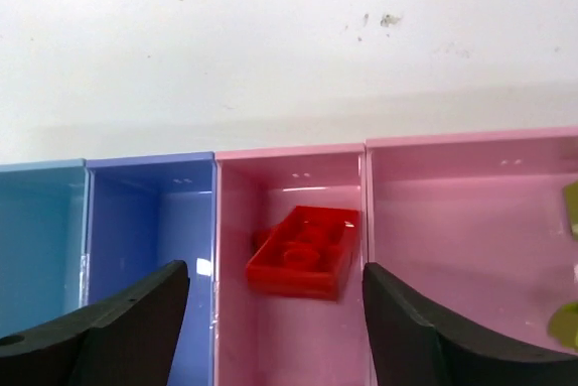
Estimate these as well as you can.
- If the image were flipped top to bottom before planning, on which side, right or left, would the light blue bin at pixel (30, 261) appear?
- left
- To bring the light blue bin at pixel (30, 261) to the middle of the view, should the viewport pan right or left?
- left
